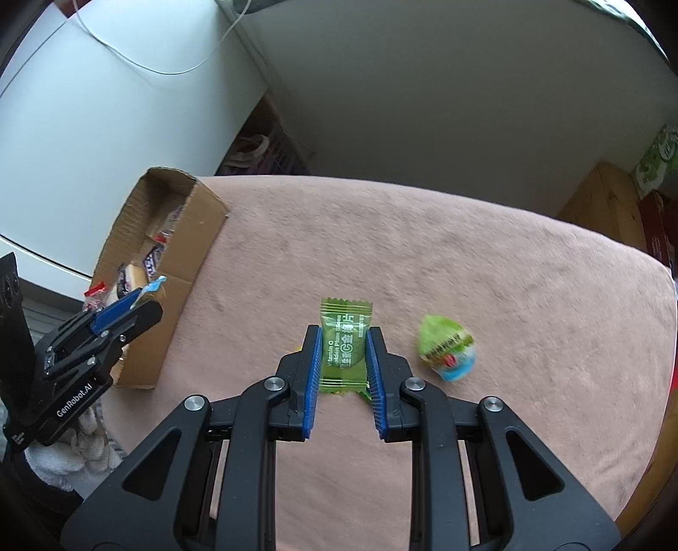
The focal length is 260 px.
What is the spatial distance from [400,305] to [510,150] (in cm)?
65.0

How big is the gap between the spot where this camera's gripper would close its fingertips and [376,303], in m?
0.09

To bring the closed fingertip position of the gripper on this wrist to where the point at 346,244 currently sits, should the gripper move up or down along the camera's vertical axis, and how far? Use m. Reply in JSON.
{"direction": "up", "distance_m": 0.058}

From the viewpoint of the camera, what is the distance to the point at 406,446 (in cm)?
16.8

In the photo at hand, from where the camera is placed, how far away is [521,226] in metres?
0.19

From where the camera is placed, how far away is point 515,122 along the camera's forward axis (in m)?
0.46

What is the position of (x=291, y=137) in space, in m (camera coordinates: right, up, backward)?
(-0.164, 0.438, -0.787)

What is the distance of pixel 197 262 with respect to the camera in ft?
0.86

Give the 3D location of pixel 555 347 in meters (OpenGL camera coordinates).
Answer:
(0.180, -0.066, -0.156)

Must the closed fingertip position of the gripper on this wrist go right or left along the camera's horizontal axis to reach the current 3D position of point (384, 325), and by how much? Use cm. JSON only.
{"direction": "right", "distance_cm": 3.4}

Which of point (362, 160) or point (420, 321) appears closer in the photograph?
point (420, 321)

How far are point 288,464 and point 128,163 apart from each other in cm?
49.4

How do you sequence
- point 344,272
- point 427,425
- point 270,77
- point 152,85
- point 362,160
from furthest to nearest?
point 362,160 → point 270,77 → point 152,85 → point 344,272 → point 427,425

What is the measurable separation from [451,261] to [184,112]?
0.54 meters

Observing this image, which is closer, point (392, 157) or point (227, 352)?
point (227, 352)

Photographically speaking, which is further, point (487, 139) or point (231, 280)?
point (487, 139)

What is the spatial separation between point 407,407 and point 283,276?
0.19 metres

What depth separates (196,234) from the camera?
9.78 inches

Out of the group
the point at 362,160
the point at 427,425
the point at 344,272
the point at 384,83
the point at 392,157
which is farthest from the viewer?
the point at 362,160

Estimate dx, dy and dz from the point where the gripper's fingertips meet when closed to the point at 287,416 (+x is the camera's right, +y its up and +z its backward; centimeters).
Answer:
(-1.7, -0.7, 6.2)

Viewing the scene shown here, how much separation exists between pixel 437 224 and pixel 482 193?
73.2cm

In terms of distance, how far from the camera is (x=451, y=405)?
6.9cm

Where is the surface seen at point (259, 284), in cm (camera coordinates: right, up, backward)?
(-7.8, -1.6, -24.4)

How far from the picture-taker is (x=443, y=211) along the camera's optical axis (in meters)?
0.22

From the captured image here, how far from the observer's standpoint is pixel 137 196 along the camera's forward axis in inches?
11.44

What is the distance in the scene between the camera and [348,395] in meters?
0.19

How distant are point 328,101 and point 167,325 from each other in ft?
2.13
